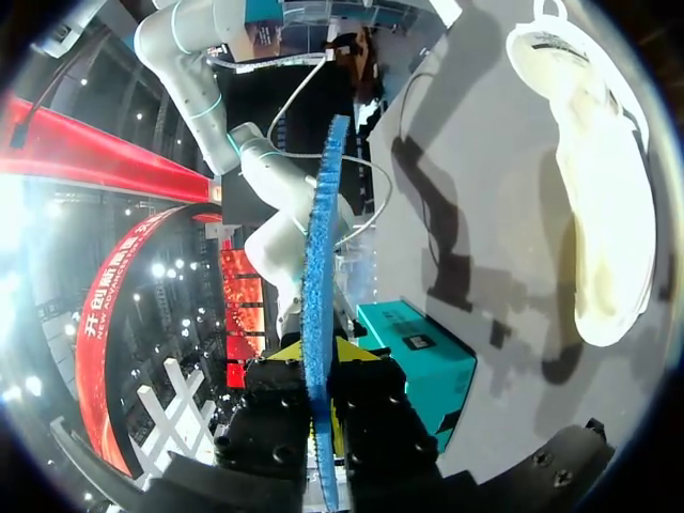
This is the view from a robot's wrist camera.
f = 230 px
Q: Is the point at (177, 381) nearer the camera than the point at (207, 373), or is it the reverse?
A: the point at (177, 381)
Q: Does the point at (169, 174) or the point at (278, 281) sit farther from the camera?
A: the point at (169, 174)
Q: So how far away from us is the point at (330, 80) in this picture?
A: approximately 212 centimeters
